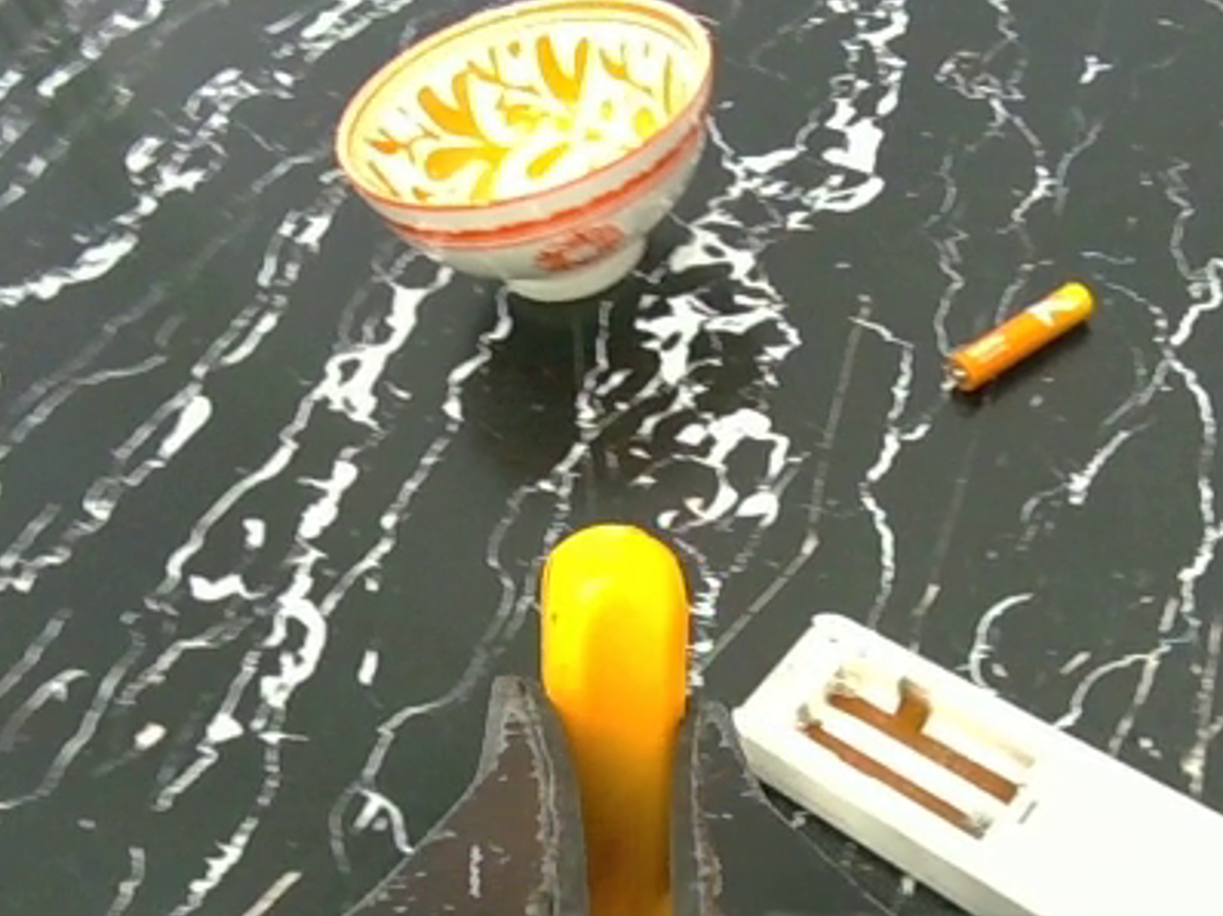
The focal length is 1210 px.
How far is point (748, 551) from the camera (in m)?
0.30
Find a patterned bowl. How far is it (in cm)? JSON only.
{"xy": [530, 136], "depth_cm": 40.4}
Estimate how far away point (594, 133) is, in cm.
40.1
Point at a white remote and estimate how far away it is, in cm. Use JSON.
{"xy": [978, 797], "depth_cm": 23.6}
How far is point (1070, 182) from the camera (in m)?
0.37
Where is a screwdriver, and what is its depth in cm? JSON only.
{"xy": [609, 588], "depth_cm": 12.3}
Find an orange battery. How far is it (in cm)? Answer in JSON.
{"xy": [1061, 311], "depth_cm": 32.2}
